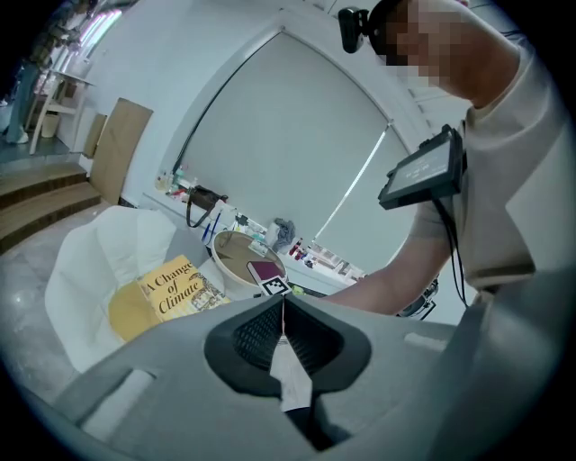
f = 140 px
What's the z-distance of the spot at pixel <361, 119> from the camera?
1051 mm

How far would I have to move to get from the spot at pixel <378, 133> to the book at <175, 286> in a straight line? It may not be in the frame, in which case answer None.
1937 mm

